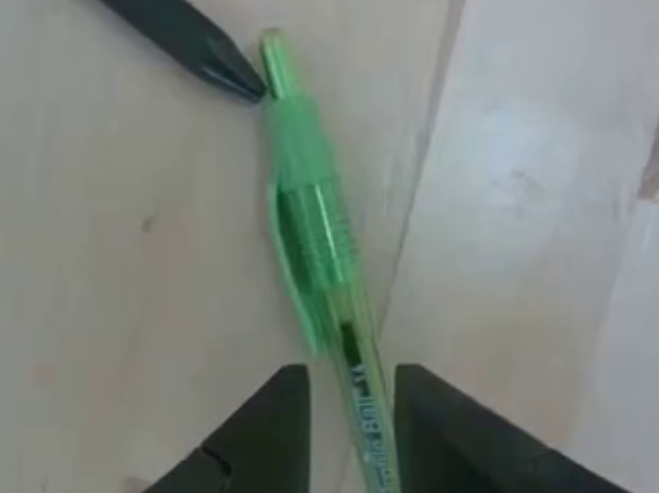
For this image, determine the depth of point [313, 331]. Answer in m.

0.130 metres

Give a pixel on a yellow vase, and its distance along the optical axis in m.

yellow vase not visible

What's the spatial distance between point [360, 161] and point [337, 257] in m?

0.020 metres

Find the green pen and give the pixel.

[319, 243]

